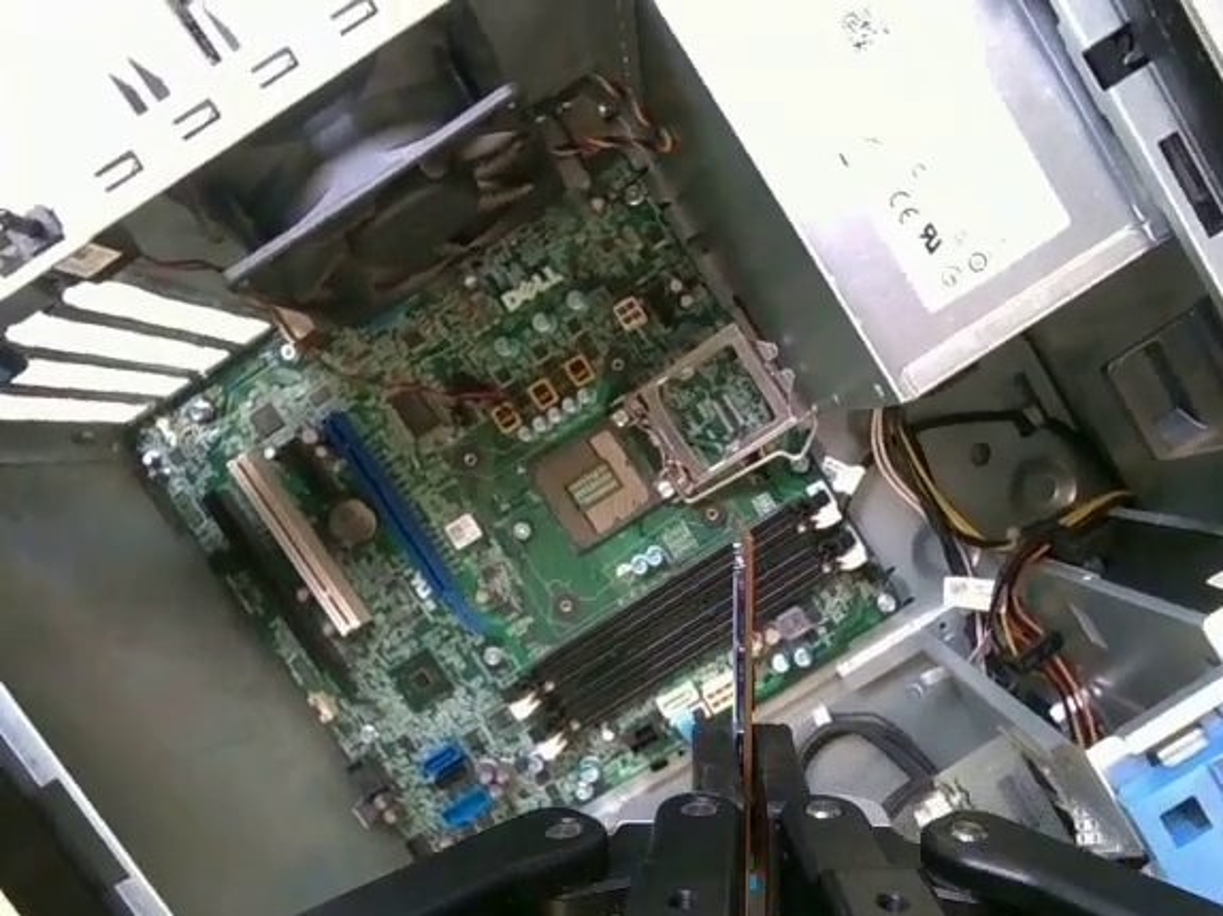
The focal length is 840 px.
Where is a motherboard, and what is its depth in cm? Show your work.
Pixel: (471, 501)
Edge pixels: (288, 664), (773, 360)
Size in pixels = √((773 − 288)² + (664 − 360)²) = 572 px
True size ≈ 24.5 cm
Depth = focal length × true size ÷ size in pixels = 840 × 24.5 ÷ 572 = 36.0 cm
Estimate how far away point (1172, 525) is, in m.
0.285
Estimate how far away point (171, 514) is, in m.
0.357
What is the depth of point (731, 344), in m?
0.332
